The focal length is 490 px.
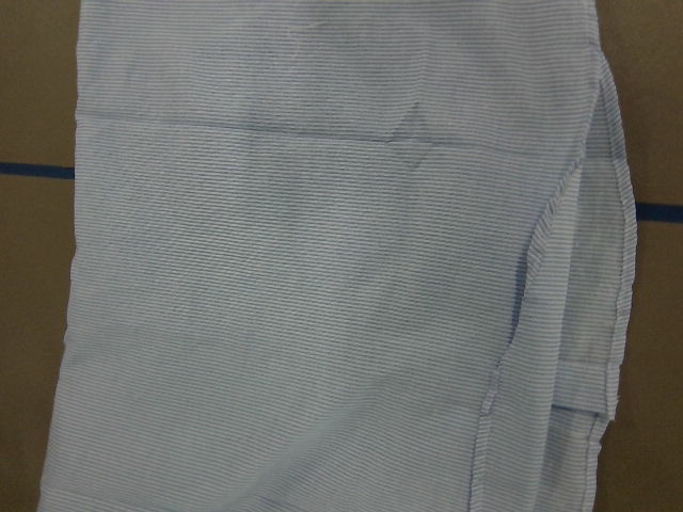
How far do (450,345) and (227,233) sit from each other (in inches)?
6.75

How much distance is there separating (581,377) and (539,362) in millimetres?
25

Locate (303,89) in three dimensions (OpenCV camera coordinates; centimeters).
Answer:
(-2.7, -11.2, 33.4)

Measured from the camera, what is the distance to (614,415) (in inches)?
11.20

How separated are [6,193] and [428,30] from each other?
363 mm

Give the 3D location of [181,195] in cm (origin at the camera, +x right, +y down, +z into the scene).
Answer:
(-11.8, -4.3, 36.3)

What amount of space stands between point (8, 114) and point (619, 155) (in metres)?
0.460

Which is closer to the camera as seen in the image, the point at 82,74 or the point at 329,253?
the point at 329,253

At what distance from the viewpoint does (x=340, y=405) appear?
0.330m

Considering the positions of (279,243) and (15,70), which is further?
(15,70)

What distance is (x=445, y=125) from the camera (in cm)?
30.6

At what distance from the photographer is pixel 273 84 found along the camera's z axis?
1.114 feet

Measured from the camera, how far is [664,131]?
10.74 inches

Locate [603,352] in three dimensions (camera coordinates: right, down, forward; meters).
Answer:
(0.151, 0.057, 0.285)

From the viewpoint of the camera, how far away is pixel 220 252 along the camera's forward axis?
354 mm

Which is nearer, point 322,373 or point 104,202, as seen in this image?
point 322,373

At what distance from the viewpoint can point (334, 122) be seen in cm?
32.7

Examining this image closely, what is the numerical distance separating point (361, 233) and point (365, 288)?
0.120 ft

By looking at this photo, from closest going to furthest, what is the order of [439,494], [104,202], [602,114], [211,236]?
[602,114] < [439,494] < [211,236] < [104,202]

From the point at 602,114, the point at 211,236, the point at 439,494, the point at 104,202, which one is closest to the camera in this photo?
the point at 602,114

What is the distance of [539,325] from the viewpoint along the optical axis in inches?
11.42

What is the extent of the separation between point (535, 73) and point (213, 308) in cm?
26.1

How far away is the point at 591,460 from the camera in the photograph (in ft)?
0.946
